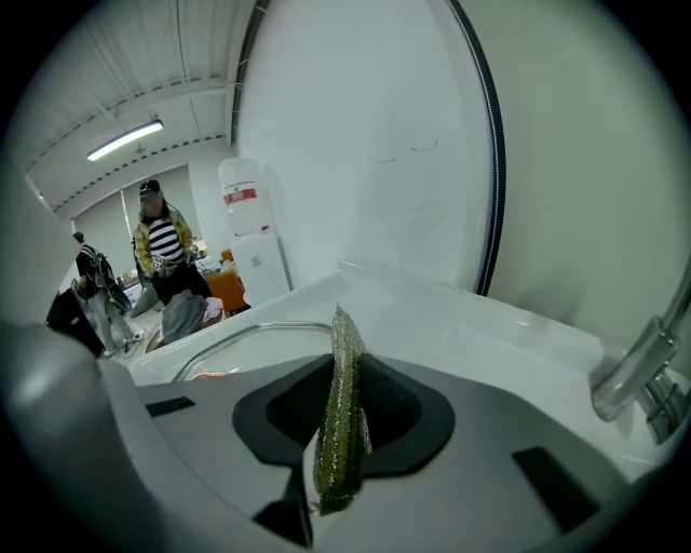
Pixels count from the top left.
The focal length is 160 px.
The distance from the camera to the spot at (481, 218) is 21.9 centimetres.
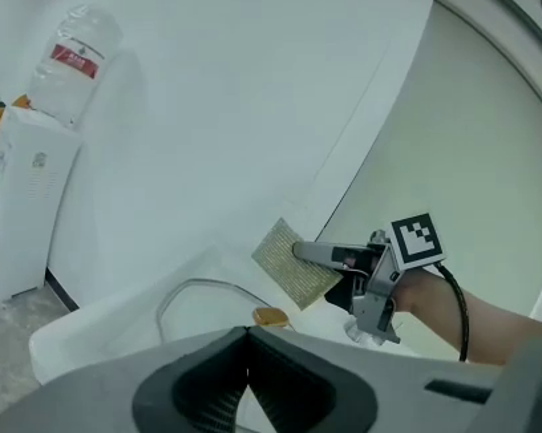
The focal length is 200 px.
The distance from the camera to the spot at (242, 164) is 60.1 centimetres.
